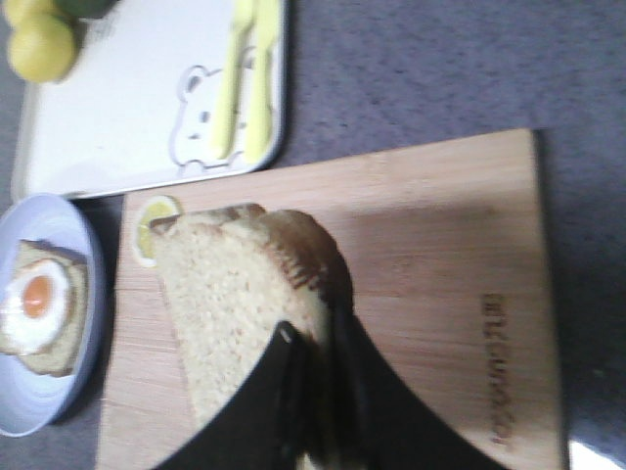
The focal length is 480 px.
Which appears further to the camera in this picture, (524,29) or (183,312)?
(524,29)

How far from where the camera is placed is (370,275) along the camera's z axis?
276mm

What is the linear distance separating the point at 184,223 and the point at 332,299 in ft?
0.236

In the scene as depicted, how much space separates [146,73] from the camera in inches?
18.41

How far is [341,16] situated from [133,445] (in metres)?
0.348

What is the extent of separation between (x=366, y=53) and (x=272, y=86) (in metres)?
0.077

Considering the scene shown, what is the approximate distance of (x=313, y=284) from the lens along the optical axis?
4.17 inches

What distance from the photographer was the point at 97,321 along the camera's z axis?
40.4 cm

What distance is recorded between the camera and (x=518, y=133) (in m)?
0.247

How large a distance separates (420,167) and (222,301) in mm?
166

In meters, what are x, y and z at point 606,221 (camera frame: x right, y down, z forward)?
(0.142, -0.001, 0.233)

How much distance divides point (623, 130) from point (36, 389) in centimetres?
51.0

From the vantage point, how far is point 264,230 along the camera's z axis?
11.7cm

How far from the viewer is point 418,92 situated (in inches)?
11.97

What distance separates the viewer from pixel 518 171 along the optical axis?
0.797 feet

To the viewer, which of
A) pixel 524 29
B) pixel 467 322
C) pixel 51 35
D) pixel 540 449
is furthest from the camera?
pixel 51 35

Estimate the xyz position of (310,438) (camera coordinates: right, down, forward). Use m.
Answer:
(0.000, 0.030, 0.068)

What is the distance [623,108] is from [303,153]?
0.624 feet

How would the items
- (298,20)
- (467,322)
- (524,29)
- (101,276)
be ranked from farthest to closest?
(101,276) > (298,20) > (524,29) > (467,322)

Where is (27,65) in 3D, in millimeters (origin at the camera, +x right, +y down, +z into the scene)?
(-304, -171, 524)

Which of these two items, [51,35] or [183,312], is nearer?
[183,312]

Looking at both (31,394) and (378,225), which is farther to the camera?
(31,394)

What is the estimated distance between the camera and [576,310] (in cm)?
23.2
